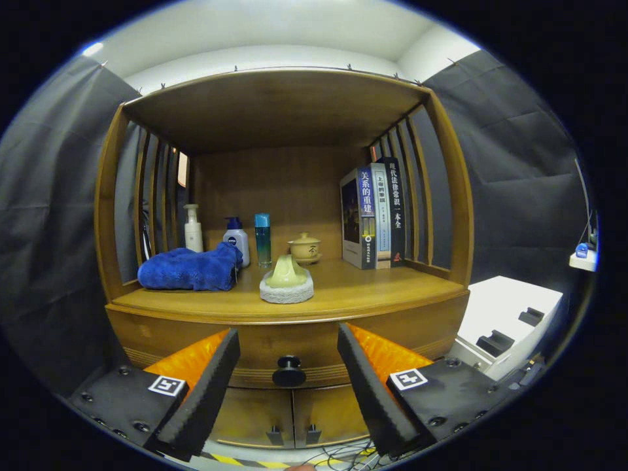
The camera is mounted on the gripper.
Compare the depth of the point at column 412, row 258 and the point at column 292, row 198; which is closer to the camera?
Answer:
the point at column 412, row 258
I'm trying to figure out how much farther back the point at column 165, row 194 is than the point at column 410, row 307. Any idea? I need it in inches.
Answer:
roughly 6.3 in
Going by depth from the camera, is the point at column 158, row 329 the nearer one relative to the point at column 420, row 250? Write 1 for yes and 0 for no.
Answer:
1
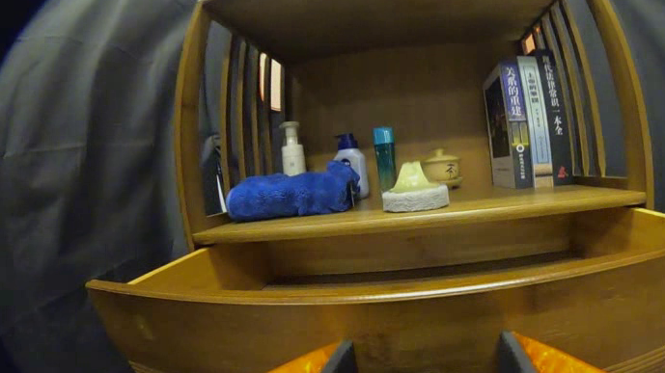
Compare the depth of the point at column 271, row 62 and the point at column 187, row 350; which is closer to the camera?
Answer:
the point at column 187, row 350
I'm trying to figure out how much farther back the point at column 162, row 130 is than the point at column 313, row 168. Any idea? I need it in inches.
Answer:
roughly 15.6 in
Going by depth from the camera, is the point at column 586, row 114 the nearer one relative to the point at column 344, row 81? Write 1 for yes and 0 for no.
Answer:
1
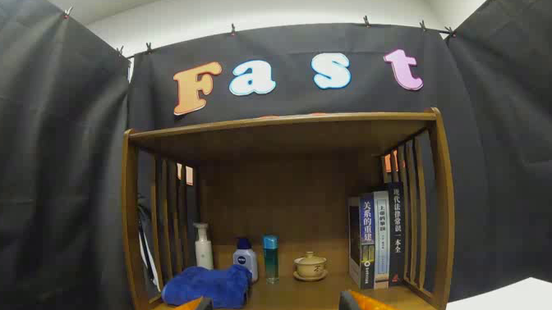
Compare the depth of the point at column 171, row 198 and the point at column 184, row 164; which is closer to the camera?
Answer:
the point at column 171, row 198
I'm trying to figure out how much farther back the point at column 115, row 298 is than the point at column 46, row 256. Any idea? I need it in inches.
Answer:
roughly 11.4 in
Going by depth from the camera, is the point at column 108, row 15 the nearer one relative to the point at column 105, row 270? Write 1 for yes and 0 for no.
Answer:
0
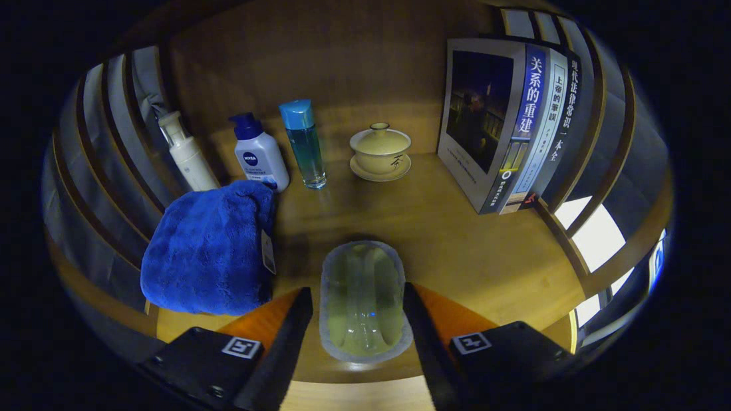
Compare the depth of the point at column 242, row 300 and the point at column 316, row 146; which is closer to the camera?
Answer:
the point at column 242, row 300
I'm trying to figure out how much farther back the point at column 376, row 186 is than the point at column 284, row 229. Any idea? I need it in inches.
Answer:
roughly 2.1 in
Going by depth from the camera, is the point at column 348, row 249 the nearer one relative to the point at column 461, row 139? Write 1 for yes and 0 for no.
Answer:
1
